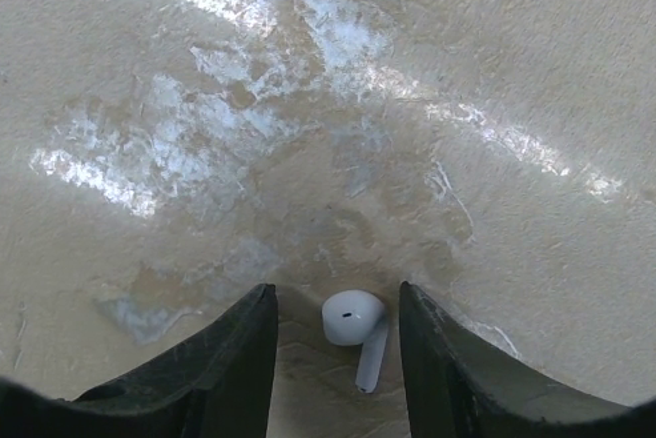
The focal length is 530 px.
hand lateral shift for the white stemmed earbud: 0.5 centimeters right
